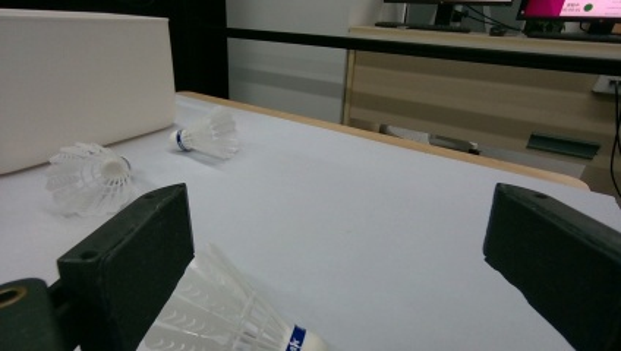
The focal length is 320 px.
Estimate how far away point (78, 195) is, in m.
0.276
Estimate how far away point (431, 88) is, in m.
1.370
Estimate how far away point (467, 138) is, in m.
1.373
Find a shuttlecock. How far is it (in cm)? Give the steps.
Position in the image: (90, 185)
Opposite edges: (90, 144), (90, 214)
Size in pixels = 214 - 144 = 70 px
Physical size ≈ 6.1 cm
Distance from the camera = focal length * physical size / size in pixels = 320 * 6.1 / 70 = 27.9 cm
